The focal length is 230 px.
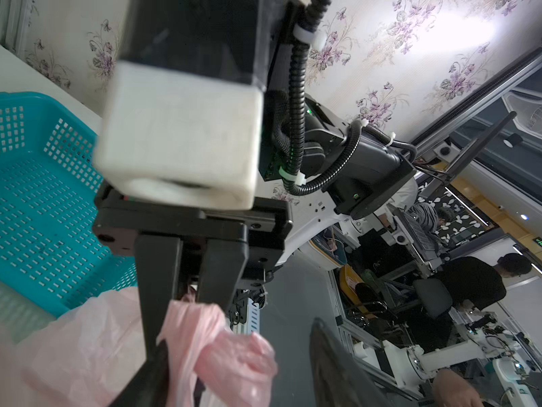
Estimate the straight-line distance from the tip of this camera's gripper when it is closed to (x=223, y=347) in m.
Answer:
0.02

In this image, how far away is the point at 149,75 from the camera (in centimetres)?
4.6

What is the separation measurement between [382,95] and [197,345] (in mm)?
777

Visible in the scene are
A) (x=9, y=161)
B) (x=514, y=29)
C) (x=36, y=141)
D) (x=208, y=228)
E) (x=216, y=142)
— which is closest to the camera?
(x=216, y=142)

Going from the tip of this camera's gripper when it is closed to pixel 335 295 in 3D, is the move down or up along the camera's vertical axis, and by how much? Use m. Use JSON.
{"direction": "down", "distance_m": 0.313}

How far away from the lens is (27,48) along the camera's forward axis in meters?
0.55

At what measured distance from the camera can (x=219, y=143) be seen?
4.9 cm

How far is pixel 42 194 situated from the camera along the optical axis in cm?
38.1

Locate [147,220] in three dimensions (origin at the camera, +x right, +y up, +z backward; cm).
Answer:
(-6.0, -0.8, -10.6)

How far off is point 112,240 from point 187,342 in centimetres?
6.8

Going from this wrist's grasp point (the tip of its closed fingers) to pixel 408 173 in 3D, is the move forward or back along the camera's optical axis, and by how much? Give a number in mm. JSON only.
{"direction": "forward", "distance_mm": 261}

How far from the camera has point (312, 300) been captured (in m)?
0.84

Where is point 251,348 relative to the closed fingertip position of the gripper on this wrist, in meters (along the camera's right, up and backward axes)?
(0.001, -0.001, 0.010)

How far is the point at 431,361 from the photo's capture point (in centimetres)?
92.8

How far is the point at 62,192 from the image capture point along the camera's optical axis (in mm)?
407

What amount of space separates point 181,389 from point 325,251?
973 mm

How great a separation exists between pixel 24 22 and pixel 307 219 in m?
0.84

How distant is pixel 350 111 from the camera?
2.338 ft

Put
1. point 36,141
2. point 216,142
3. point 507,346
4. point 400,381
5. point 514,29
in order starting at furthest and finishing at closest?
1. point 400,381
2. point 507,346
3. point 514,29
4. point 36,141
5. point 216,142

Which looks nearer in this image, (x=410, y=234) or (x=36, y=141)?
(x=36, y=141)

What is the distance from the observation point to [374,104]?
2.304 feet

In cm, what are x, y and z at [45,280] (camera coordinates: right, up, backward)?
(-34.8, -11.2, -32.1)

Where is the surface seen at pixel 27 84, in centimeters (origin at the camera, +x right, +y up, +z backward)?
(-57.9, 26.5, -48.7)

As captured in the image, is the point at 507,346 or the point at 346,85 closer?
the point at 346,85

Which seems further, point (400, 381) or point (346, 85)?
point (400, 381)

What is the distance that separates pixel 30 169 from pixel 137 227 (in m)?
0.49
